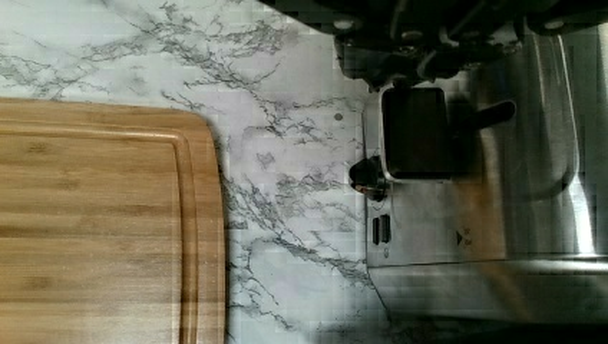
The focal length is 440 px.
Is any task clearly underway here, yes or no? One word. No
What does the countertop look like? It's a white or light grey marble-look surface with dark veins.
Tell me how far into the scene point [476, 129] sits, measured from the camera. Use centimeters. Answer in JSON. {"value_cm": 17.2}
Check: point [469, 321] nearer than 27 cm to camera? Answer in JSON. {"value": true}
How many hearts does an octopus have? An octopus has three hearts.
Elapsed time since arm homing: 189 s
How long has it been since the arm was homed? It has been 189 s since the arm was homed.
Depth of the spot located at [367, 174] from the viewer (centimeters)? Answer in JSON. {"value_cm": 26.7}
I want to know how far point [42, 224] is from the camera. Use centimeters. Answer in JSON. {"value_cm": 26.6}
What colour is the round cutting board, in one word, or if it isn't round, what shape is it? Rectangular
